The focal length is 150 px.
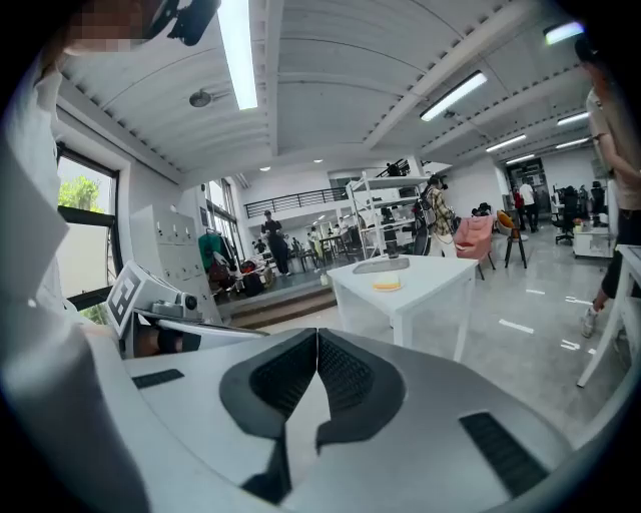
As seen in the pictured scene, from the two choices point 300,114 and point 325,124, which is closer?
point 300,114

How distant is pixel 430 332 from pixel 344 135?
342.0cm

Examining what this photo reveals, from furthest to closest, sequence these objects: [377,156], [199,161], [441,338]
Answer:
1. [377,156]
2. [199,161]
3. [441,338]

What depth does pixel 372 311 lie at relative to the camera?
1.818 metres

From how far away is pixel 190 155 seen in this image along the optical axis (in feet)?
5.947

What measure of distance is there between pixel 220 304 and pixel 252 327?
3.389ft

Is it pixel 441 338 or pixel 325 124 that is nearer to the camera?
pixel 441 338

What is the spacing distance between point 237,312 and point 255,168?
2.605m

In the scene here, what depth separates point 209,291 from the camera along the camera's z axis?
205.3 cm

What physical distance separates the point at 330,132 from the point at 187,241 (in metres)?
2.994

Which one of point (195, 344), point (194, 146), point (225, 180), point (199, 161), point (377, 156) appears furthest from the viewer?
point (225, 180)

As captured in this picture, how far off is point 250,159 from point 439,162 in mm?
5396

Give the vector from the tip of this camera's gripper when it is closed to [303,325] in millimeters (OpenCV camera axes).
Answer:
(-195, 893, 1800)

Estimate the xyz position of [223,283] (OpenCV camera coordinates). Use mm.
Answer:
(-1888, 572, 2695)

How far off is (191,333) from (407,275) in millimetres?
821

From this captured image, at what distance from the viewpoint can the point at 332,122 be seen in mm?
2100

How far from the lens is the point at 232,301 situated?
8.462ft

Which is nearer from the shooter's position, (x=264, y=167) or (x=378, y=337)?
(x=378, y=337)

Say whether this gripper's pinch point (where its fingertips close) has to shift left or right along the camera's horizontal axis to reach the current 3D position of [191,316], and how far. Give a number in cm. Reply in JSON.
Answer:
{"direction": "left", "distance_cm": 15.8}

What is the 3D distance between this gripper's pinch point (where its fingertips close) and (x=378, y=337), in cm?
156.8

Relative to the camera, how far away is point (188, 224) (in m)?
1.825

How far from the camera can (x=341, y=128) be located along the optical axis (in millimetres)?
2291

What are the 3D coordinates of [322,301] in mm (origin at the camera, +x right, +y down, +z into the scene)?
(45, 742, 2334)

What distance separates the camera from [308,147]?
102.72 inches

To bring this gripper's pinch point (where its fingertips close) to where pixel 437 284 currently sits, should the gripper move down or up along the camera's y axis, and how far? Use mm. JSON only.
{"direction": "down", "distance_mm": 67}

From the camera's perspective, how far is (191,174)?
218.1 cm

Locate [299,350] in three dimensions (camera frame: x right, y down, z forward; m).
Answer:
(-0.012, 0.062, 0.088)
